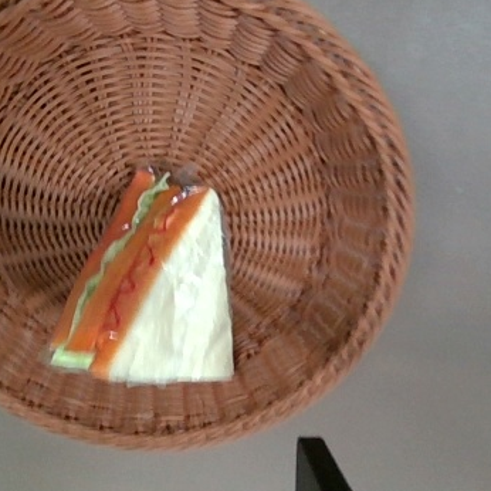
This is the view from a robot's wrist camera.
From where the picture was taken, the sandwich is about 25.7 cm away.
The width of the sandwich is 8.2 cm.
